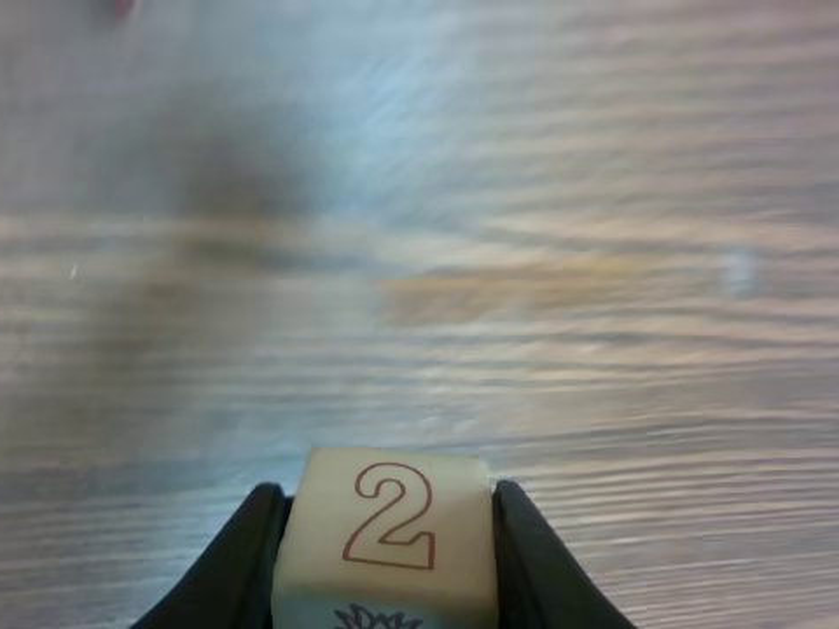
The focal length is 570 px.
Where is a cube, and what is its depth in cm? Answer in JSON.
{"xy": [385, 566], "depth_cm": 7.2}
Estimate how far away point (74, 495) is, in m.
0.168
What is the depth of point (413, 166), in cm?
16.6
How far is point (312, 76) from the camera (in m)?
0.156
